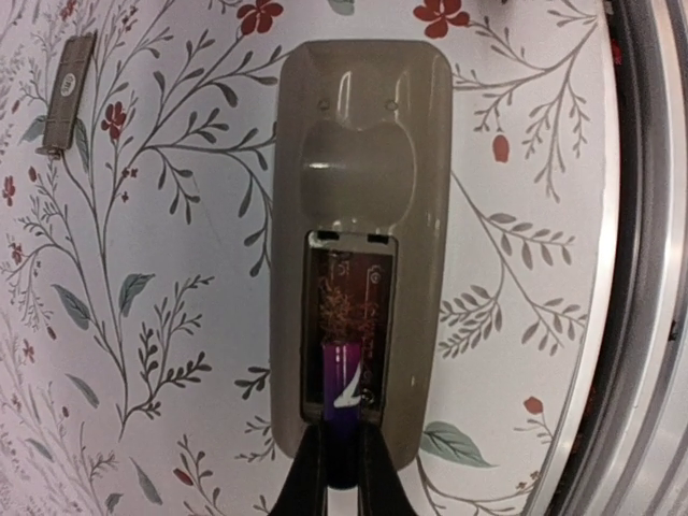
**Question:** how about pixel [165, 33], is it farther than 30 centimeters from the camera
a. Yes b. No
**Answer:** b

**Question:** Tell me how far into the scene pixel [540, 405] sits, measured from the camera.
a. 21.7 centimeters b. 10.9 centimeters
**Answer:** b

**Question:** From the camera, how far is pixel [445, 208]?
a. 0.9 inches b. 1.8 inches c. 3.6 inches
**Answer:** c

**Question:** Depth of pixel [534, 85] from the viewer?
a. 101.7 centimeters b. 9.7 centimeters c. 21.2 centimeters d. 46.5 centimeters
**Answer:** b

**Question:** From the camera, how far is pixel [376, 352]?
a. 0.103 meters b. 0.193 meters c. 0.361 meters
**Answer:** a

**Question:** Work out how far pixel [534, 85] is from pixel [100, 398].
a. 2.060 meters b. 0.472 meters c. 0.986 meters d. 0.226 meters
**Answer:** d

